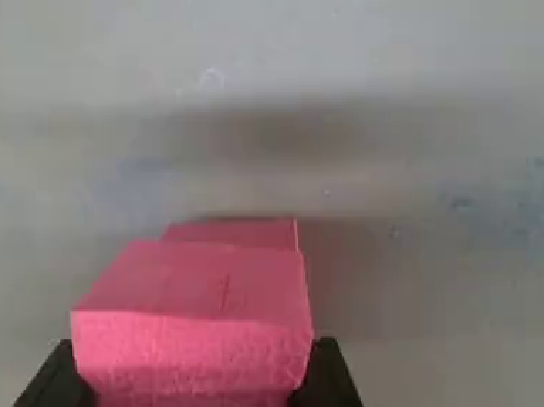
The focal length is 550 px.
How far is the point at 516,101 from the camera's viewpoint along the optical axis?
0.251 meters

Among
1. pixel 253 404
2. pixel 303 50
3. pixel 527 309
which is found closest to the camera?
pixel 253 404

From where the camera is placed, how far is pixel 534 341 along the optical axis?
275mm

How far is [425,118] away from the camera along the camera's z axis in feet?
0.831

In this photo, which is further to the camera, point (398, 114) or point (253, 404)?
point (398, 114)

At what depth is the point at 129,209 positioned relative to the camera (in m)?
0.263

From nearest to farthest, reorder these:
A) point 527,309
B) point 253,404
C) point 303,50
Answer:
point 253,404 → point 303,50 → point 527,309

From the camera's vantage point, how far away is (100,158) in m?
0.258

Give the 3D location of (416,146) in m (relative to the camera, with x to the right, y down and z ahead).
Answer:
(0.066, -0.026, 0.256)

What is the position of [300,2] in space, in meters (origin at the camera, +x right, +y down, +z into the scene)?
(0.012, -0.090, 0.243)

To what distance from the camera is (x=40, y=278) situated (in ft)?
0.889

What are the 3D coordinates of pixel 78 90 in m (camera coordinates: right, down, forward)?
(-0.091, -0.054, 0.251)

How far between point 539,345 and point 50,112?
0.855 ft

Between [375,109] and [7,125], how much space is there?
0.571 feet

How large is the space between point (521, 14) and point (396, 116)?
6.8 centimetres

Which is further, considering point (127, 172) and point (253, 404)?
point (127, 172)

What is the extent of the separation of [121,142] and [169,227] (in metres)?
0.047

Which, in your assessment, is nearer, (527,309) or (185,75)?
(185,75)

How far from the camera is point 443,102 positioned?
0.826 feet

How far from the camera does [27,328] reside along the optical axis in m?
0.277

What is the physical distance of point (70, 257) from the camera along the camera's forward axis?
0.268 m

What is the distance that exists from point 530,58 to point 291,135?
4.33 inches
